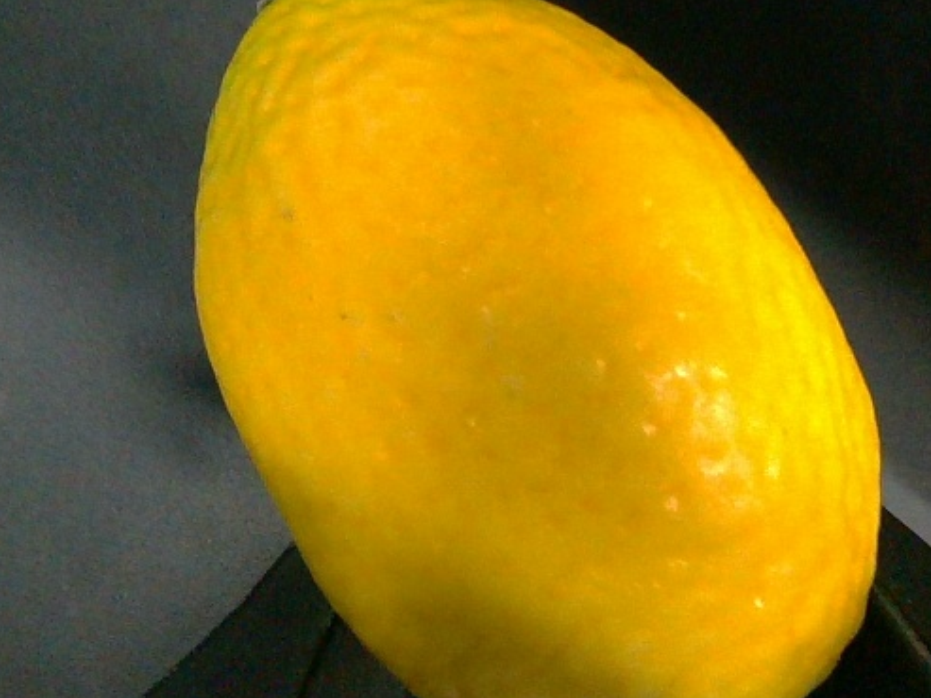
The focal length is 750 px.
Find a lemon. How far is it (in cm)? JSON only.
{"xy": [542, 363], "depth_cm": 5.6}
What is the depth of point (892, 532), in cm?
7.5
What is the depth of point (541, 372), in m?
0.06
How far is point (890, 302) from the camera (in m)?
0.14
